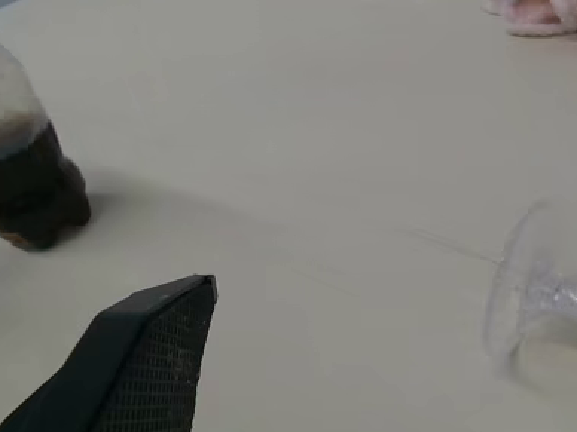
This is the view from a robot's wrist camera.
Has the surface at column 553, row 428 got more than 0.5 m of space between it and the camera?
Answer:
no
What depth does the camera see the surface at column 397, row 303 at in m? A rough figure will do.
Answer:
In this image, the depth of the surface at column 397, row 303 is roughly 0.28 m.
Camera distance of the surface at column 452, row 364 in m? A rough figure will do.
Answer:
In this image, the depth of the surface at column 452, row 364 is roughly 0.24 m.
What's nearer the camera in this picture, the surface at column 134, row 411 or the surface at column 540, row 422?
Answer:
Looking at the surface at column 134, row 411 and the surface at column 540, row 422, what sits nearer the lens is the surface at column 134, row 411.
What depth would a depth sensor at the camera report for the surface at column 95, row 367 in m? A rough figure will do.
Answer:
The camera's distance to the surface at column 95, row 367 comes out to 0.07 m.
What is the depth value of the surface at column 116, row 336 in m? A rough figure will do.
Answer:
The camera's distance to the surface at column 116, row 336 comes out to 0.07 m.
